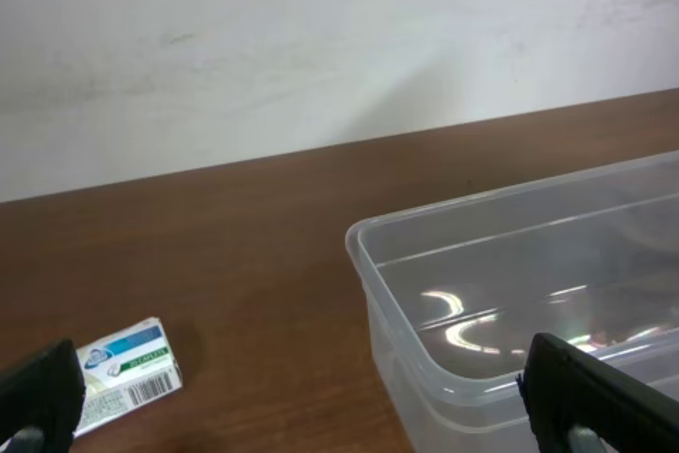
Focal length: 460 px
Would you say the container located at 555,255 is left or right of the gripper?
right

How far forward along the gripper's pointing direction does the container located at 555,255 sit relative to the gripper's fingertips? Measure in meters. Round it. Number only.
0.20

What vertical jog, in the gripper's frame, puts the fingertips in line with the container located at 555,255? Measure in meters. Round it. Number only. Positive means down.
0.11

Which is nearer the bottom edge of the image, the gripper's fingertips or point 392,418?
point 392,418

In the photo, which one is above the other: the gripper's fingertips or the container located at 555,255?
the container located at 555,255

